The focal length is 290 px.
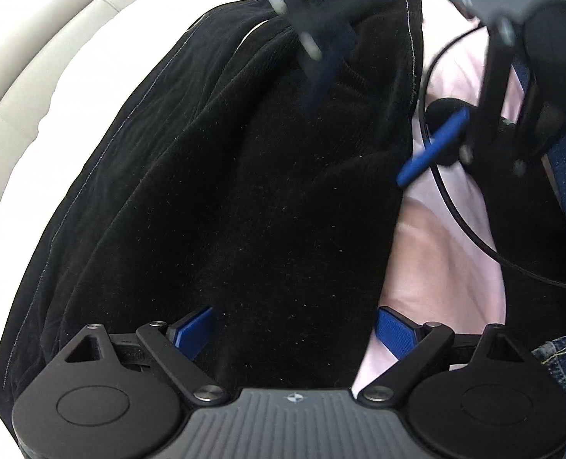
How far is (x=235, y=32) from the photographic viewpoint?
1.135 ft

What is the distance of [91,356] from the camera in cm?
7.6

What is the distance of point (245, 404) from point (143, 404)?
0.078 feet

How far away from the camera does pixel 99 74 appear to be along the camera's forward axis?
1.900 feet

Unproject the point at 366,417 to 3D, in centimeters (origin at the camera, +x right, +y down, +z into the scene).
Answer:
(1.7, 4.0, 5.1)

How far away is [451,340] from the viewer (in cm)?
8.1

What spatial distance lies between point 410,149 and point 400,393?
167 millimetres

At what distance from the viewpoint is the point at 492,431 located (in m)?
0.036

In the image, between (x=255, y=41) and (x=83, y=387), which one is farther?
(x=255, y=41)

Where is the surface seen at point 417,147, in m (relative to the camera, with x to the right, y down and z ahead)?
(0.092, -0.058, 0.181)

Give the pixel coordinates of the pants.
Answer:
(254, 176)

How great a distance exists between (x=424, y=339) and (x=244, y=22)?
46.0cm

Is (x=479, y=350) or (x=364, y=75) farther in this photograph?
(x=364, y=75)

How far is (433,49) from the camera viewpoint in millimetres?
207

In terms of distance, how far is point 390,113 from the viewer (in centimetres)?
19.3

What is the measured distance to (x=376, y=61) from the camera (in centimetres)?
21.2

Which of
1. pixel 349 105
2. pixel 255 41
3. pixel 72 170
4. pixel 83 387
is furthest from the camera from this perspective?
pixel 72 170

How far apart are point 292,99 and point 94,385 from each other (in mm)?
224
